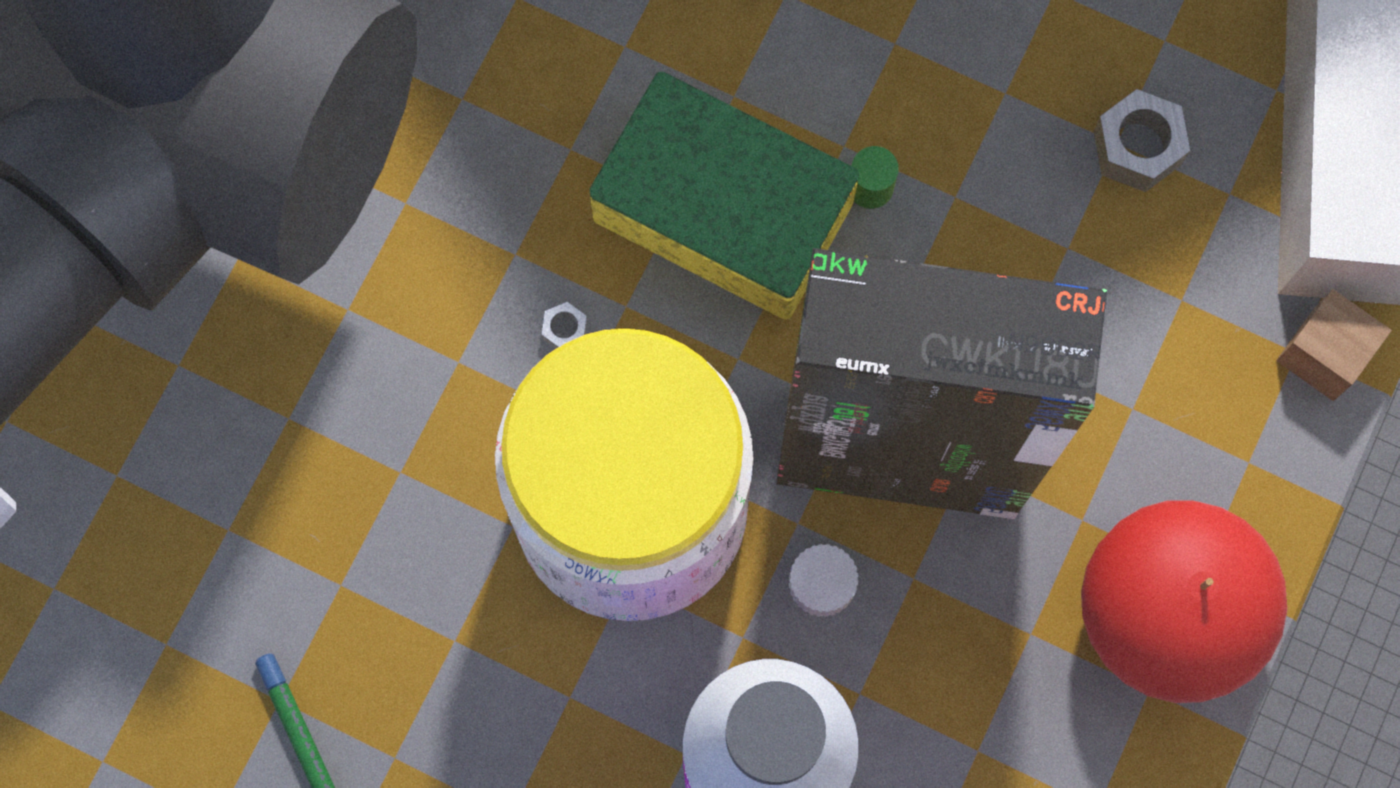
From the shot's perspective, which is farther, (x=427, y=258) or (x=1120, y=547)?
(x=427, y=258)

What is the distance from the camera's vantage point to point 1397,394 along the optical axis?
1519mm

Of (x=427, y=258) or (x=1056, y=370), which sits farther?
(x=427, y=258)

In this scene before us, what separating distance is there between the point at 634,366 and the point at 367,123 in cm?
12.7

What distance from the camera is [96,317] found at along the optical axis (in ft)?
2.510

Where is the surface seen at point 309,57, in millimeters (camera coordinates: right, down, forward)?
(-125, -108, 738)

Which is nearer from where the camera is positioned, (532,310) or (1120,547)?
(1120,547)

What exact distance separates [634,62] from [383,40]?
0.168 metres

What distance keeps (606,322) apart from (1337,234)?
0.277m

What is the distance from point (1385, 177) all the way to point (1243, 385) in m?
0.095

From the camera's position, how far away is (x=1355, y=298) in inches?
35.13

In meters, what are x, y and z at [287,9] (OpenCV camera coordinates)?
(-0.134, -0.125, 0.747)

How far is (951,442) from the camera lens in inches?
30.27

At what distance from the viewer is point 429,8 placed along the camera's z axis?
3.032 ft

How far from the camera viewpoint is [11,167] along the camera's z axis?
2.427ft

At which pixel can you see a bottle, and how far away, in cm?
(770,731), 68.6 cm

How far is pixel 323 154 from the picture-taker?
76.0cm

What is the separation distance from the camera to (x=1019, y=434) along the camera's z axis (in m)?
0.744

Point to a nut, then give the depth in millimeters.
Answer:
[1148,116], 903 millimeters
